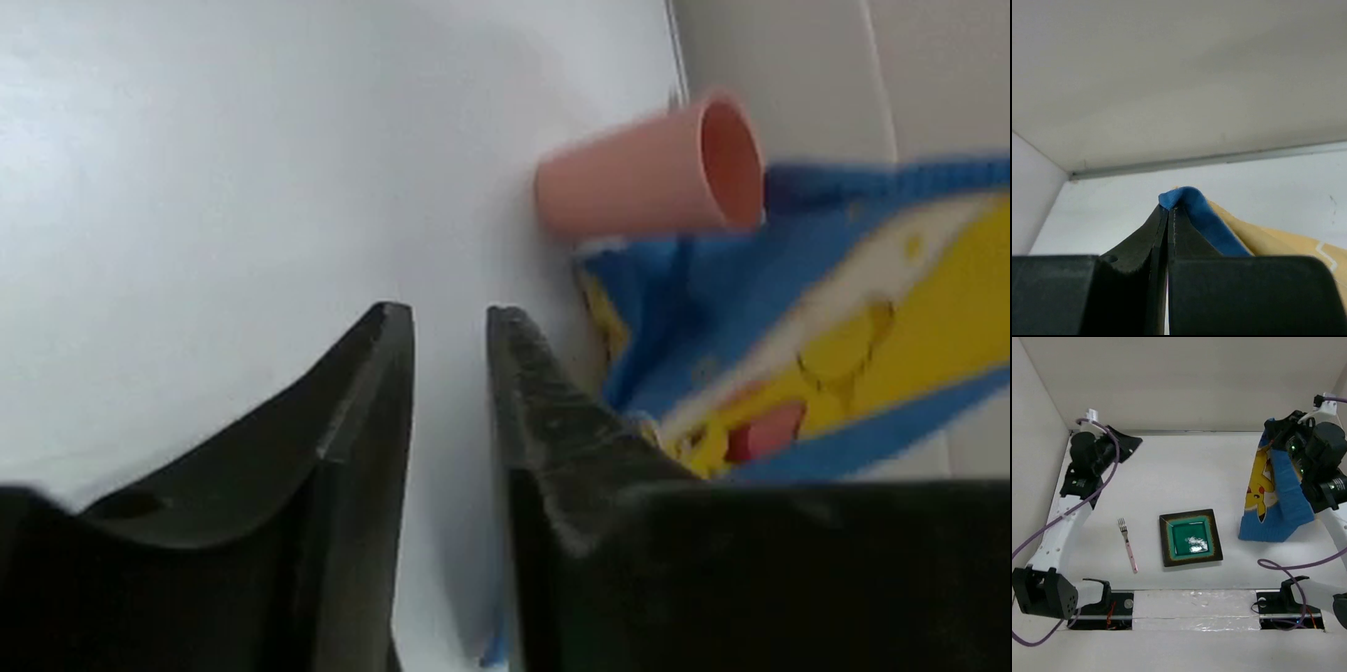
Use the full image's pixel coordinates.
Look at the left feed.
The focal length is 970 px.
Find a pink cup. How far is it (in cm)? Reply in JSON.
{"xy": [653, 174], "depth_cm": 56.9}
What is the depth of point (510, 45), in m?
0.645
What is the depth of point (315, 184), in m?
0.495
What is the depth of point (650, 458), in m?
0.085
